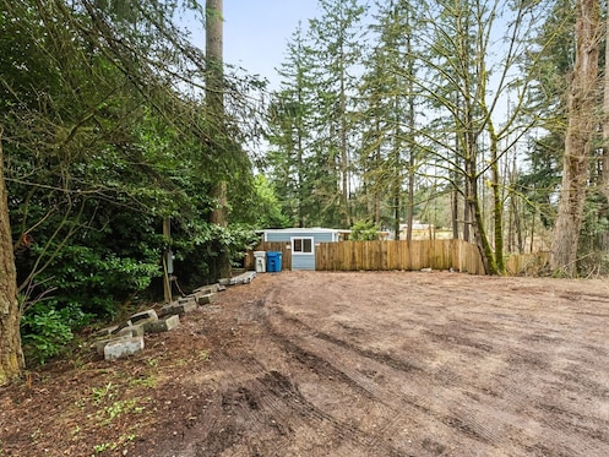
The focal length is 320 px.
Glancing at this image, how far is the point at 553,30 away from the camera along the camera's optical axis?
6.10 meters

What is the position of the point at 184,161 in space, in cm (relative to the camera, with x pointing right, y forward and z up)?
(-174, 497, 98)

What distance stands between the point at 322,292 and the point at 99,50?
468cm

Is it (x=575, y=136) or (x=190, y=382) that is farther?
(x=575, y=136)

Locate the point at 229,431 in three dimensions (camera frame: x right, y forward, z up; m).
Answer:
(-0.39, 1.70, -1.07)

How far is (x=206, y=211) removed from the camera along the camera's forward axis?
23.6 feet

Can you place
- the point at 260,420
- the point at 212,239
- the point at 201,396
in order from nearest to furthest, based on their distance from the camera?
the point at 260,420 < the point at 201,396 < the point at 212,239

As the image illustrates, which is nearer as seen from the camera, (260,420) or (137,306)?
(260,420)

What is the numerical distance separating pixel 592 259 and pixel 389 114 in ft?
23.0

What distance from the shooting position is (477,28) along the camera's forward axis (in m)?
6.79

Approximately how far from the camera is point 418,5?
20.5ft

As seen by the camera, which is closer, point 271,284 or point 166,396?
point 166,396

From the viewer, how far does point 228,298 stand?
5853mm

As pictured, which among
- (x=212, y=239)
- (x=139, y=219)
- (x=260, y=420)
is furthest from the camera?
(x=212, y=239)

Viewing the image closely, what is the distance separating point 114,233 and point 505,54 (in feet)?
26.9

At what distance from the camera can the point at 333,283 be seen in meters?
7.60

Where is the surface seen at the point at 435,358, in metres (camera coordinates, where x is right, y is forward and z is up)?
(1.03, 2.40, -1.02)

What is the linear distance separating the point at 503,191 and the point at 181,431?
27.5 feet

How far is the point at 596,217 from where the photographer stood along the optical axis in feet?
26.8

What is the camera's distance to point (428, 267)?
11392 millimetres

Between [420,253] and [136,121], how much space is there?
10267 millimetres

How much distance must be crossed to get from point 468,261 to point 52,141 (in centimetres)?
1146

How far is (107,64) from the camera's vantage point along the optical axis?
11.4ft
